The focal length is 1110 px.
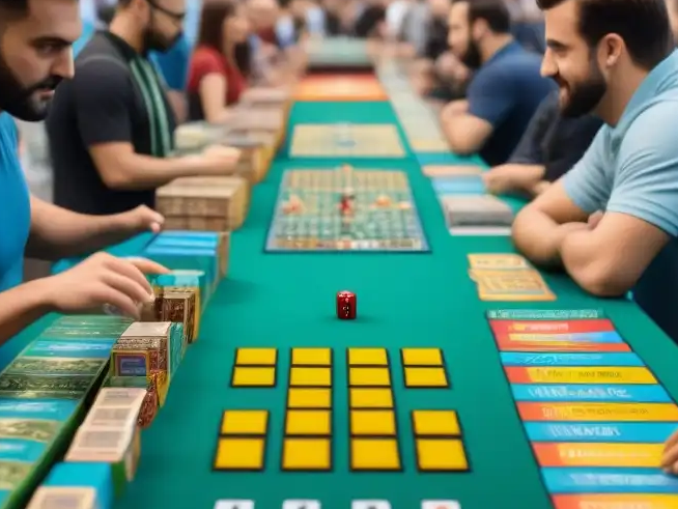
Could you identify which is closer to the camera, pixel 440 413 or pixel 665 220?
pixel 440 413

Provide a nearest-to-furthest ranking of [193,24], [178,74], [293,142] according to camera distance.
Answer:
[293,142]
[178,74]
[193,24]

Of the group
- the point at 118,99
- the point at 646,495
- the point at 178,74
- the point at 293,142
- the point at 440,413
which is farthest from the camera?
the point at 178,74

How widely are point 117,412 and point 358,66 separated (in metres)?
8.36

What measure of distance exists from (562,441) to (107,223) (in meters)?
1.34

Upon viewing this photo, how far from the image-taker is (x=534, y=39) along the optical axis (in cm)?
828

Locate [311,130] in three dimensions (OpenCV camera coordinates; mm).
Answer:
(-133, -602, 5344)

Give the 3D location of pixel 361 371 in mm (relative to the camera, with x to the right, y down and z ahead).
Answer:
(39, 205, 1953)

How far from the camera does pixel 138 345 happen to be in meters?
1.77

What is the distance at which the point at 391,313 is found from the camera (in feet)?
7.69

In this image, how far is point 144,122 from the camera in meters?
3.61

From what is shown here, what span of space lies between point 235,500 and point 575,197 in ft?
5.58

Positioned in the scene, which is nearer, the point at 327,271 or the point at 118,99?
the point at 327,271

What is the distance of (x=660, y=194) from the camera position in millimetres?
2401

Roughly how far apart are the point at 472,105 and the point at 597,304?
2.61 m

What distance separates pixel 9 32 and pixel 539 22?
28.3ft

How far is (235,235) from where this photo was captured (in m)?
3.07

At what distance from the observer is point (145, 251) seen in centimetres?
255

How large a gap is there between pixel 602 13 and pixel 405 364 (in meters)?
1.09

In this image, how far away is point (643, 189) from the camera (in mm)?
2418

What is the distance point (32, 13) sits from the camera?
6.12 ft

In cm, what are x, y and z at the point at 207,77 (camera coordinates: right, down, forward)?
(-68, -92, 575)

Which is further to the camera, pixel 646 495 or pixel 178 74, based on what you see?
pixel 178 74
